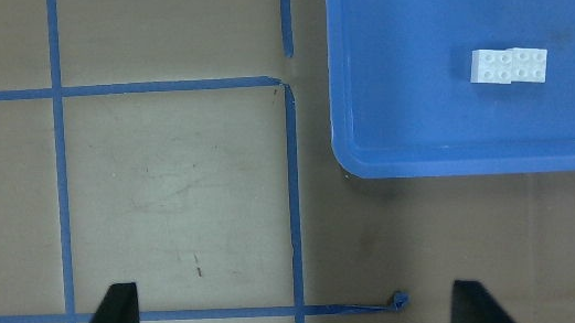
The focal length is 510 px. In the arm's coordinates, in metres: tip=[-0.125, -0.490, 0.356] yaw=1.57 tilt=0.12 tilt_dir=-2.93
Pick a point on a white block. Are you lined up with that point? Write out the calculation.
White block: at (491, 65)
Going straight down, the gripper lands at: (282, 160)
Gap right in the image ≈ 0.203 m
Gap up in the image ≈ 0.091 m
Image right, in the arm's axes = (cos(yaw), sin(yaw)) = (cos(1.57), sin(1.57)) = (0.001, 1.000)
Image up, in the arm's axes = (-sin(yaw), cos(yaw)) = (-1.000, 0.001)
Move = gap right × image right + gap up × image up = 0.203 × (0.001, 1.000) + 0.091 × (-1.000, 0.001) = (-0.091, 0.203) m
New position = tip + move = (-0.125, -0.490) + (-0.091, 0.203) = (-0.216, -0.287) m
Length of the move = √((-0.091)² + 0.203²) = 0.222 m
Lined up (within 0.02 m)? 0.222 ≥ 0.02, so no
